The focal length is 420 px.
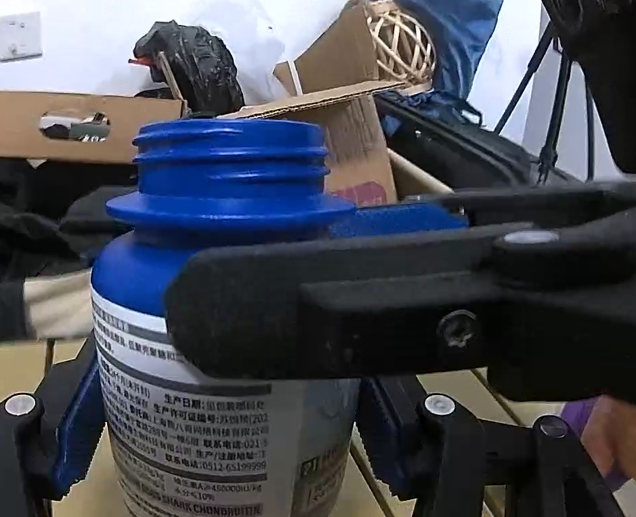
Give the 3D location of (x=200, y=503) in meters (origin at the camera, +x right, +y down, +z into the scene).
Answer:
(-0.023, 0.056, 0.080)

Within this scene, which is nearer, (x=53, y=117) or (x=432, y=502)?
(x=432, y=502)

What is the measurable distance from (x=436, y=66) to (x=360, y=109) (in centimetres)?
36.1

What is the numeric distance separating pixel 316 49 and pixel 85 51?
1.349ft

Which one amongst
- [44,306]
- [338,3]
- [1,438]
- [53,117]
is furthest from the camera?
[338,3]

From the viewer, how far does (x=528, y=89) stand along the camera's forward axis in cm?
103.8

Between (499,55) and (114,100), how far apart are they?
3.525ft

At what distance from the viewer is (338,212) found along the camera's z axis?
82mm

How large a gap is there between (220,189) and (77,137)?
1.136 feet

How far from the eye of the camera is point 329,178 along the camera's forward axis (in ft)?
1.57

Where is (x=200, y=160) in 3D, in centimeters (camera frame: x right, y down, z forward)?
(-2.1, -1.8, 7.2)

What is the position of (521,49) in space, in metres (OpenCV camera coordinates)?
(0.653, -0.595, 1.046)

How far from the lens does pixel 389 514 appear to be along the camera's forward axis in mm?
198

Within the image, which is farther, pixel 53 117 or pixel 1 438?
pixel 53 117

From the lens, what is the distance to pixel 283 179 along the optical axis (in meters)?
0.08

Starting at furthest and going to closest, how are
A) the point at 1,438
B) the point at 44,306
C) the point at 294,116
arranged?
the point at 294,116, the point at 44,306, the point at 1,438

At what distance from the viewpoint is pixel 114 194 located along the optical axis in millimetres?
289

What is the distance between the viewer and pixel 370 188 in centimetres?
49.8

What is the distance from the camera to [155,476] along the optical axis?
80 mm

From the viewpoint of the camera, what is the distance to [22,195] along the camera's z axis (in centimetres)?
43.9

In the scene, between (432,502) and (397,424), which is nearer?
(432,502)

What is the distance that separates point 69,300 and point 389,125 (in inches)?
22.73

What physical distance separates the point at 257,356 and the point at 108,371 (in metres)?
0.04
